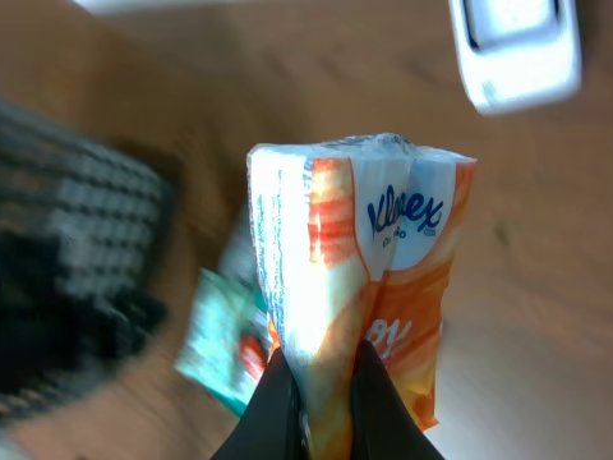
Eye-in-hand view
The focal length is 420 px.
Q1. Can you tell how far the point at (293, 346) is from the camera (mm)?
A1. Its depth is about 79 mm.

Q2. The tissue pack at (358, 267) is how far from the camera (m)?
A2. I'd say 0.079 m.

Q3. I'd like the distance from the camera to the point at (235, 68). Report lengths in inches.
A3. It's roughly 23.0 in from the lens.

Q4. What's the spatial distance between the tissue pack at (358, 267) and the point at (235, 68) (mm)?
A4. 569 mm or so.

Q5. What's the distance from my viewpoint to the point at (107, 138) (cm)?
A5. The camera is 71.8 cm from the point at (107, 138).

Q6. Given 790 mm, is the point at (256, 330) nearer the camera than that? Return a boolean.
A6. true

